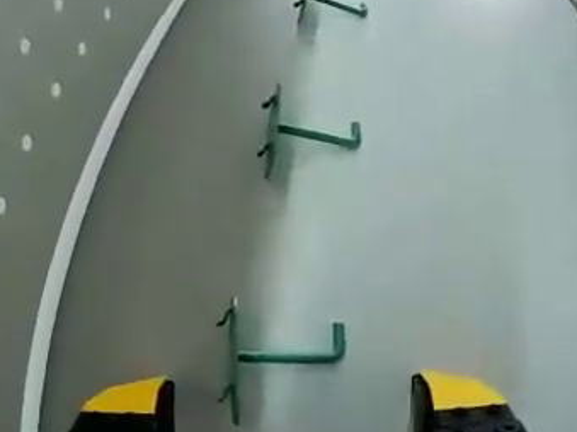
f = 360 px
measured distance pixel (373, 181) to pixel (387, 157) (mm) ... 15
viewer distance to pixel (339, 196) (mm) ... 150
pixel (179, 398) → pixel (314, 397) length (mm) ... 50
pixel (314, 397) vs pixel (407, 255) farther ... pixel (407, 255)
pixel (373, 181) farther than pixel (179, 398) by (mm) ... 35
